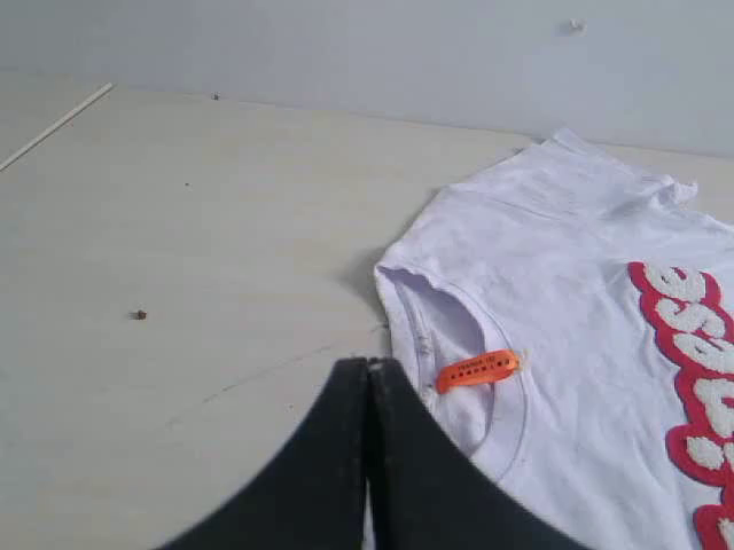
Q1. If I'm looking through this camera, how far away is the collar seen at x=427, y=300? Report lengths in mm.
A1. 402 mm

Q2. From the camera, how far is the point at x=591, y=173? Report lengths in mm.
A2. 597 mm

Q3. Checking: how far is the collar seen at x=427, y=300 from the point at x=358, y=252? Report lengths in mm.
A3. 77 mm

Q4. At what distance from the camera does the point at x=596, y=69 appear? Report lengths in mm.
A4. 623 mm

